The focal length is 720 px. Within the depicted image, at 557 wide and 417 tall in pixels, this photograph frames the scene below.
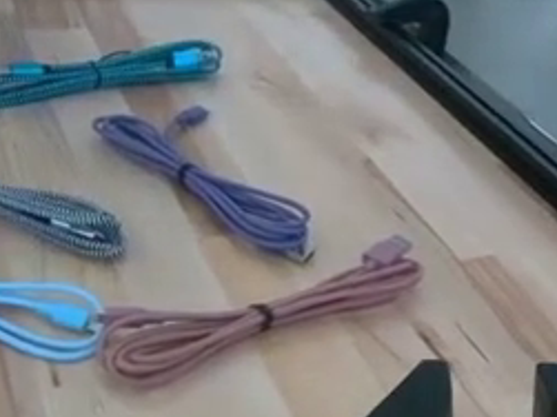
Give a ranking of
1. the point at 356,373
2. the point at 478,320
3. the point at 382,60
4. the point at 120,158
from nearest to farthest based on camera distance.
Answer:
the point at 356,373, the point at 478,320, the point at 120,158, the point at 382,60

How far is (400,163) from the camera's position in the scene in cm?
48.4

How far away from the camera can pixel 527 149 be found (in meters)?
0.483

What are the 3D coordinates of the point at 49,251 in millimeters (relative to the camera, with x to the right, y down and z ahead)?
(-106, 22, 379)

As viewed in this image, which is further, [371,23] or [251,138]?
[371,23]

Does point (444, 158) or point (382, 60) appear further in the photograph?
point (382, 60)

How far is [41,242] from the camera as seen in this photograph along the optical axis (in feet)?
1.257

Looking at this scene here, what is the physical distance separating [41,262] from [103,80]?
7.20 inches

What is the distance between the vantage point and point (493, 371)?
33.3 centimetres

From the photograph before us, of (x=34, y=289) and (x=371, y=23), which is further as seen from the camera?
(x=371, y=23)

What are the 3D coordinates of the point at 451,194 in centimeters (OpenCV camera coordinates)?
(11.1, -0.9, 45.8)

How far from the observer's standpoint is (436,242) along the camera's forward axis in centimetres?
41.4

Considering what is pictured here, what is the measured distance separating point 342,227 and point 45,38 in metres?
0.281

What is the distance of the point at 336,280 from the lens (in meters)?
0.368

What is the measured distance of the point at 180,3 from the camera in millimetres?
664

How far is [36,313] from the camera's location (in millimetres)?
341

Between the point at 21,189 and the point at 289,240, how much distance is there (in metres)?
0.134

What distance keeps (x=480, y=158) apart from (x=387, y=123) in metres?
0.072

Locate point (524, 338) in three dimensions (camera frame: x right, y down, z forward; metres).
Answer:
(0.125, 0.066, 0.354)

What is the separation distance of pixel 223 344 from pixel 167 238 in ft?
0.285

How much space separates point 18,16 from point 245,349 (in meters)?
0.375

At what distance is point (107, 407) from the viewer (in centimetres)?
30.4

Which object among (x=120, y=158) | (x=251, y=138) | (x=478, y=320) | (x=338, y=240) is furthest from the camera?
(x=251, y=138)
